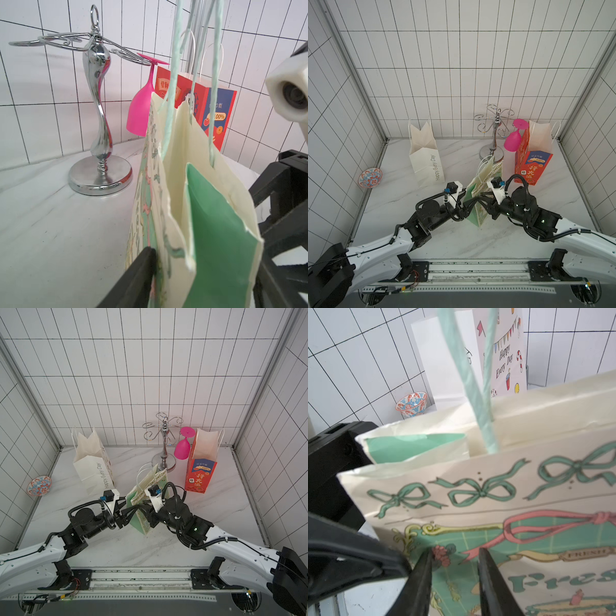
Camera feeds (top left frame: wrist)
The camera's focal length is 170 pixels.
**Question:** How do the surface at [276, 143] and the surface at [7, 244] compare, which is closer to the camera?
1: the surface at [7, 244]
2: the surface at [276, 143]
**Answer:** 1

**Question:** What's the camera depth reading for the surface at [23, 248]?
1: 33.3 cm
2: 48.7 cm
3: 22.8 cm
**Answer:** 1

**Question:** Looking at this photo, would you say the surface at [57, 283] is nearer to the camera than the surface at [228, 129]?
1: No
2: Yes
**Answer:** 2

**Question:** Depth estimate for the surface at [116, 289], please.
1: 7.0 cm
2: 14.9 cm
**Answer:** 1

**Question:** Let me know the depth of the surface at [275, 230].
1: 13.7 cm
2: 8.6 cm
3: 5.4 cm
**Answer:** 2

